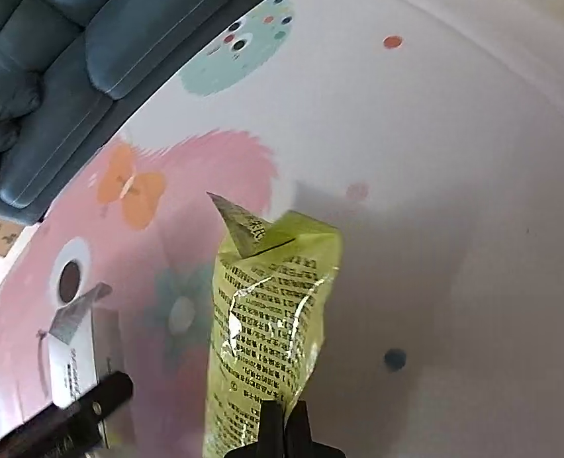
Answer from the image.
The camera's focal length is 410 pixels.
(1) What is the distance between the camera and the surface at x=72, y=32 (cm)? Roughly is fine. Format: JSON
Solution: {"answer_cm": 156}
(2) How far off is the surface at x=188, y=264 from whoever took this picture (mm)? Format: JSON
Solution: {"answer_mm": 243}
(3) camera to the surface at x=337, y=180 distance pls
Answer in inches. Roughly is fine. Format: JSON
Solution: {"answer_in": 8}
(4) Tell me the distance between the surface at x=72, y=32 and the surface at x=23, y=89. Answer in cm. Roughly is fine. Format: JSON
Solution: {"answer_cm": 42}
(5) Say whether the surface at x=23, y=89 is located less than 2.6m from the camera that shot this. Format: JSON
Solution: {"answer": true}
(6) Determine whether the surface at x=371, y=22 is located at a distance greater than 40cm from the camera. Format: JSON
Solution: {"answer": false}
